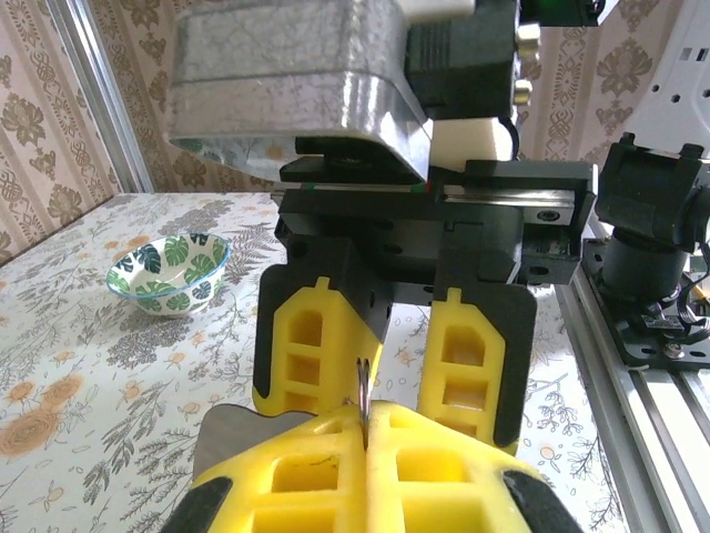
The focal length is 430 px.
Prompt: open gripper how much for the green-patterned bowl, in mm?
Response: Looks like 118 mm.

